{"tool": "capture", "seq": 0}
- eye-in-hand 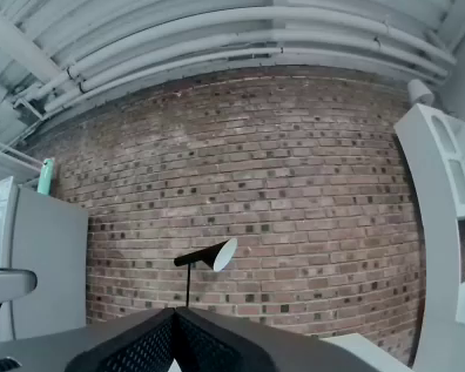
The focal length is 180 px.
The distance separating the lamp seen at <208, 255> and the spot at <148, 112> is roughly 109.6 centimeters.
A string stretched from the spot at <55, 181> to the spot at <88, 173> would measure 39.3 centimeters.
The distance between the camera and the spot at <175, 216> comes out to 93.4 centimeters.
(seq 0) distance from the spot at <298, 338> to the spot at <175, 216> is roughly 94.1 centimeters
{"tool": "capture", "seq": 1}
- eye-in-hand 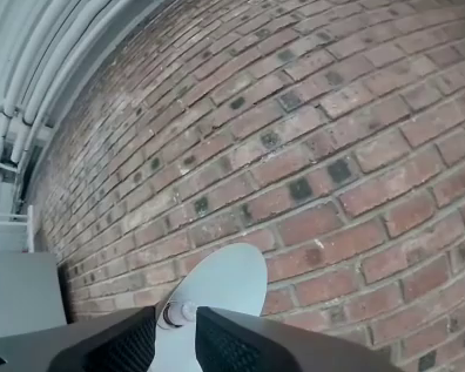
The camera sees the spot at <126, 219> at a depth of 47.0 centimeters.
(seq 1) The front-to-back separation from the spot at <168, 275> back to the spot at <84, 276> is 11.2 centimeters.
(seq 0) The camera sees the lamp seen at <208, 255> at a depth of 66.1 centimeters.
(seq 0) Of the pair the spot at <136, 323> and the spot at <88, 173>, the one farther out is the spot at <88, 173>.
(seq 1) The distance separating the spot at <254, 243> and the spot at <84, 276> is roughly 69.4 centimeters.
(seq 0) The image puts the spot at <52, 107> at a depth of 99.5 centimeters.
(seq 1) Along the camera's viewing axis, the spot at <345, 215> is 30.5 centimeters out.
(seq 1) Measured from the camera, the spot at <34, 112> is 69.2 centimeters away.
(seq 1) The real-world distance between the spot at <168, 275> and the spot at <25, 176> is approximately 212.2 centimeters.
